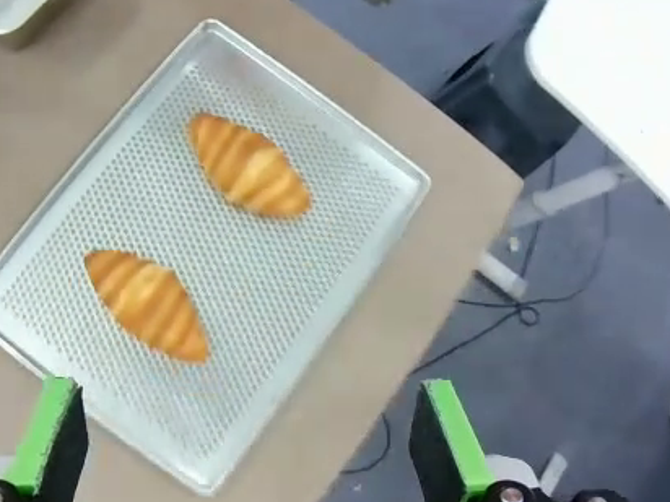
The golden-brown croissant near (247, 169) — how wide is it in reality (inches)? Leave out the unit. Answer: 2.7
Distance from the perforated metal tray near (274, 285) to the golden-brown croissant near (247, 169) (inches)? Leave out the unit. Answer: 4.7
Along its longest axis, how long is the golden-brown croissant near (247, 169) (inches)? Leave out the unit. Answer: 5.5
